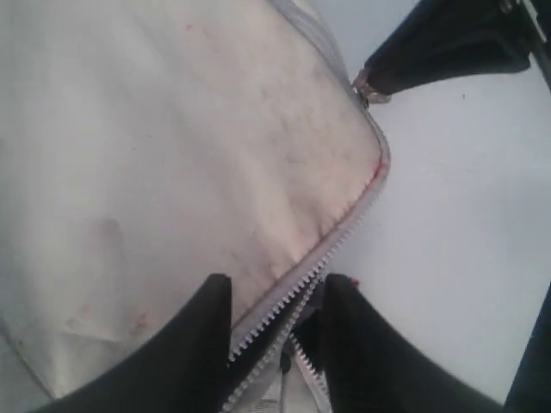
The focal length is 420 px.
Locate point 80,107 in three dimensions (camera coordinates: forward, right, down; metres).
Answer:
(0.207, -0.094, -0.039)

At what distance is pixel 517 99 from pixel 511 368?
0.278 m

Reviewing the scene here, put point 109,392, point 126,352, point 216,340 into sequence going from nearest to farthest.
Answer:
point 109,392
point 216,340
point 126,352

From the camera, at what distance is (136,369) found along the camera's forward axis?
7.1 cm

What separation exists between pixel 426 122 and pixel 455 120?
35mm

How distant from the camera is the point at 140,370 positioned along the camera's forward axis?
0.230 feet

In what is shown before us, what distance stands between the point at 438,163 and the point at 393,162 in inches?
2.00

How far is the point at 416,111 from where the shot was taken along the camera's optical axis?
1.346 ft

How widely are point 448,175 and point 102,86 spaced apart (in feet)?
1.068

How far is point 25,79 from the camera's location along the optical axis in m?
0.202

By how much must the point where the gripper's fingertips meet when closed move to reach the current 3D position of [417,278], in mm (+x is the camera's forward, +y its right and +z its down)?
(260, 126, 49)

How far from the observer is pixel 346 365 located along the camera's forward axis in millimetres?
91

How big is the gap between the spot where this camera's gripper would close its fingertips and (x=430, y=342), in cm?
30.3

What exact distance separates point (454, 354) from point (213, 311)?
354 mm

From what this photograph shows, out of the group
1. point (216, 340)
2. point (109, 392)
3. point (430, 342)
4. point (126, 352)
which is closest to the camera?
point (109, 392)

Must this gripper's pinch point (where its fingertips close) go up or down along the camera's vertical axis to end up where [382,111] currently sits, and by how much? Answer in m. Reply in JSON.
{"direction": "up", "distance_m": 0.104}

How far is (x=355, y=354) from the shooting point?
0.276 ft

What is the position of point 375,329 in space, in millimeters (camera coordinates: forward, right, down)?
(88, 21, 29)

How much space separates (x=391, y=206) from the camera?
0.384m

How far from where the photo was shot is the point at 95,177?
7.84 inches

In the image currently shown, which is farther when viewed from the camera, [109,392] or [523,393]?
[523,393]

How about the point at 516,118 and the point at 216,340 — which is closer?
the point at 216,340

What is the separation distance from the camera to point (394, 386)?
2.67 inches

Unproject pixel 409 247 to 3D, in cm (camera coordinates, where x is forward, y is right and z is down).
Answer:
(38.3, 12.2, 5.4)

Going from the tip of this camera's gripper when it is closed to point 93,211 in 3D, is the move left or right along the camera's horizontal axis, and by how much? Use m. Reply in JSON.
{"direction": "left", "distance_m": 0.084}

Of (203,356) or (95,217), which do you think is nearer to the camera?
(203,356)

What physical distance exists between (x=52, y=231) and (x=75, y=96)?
66 mm
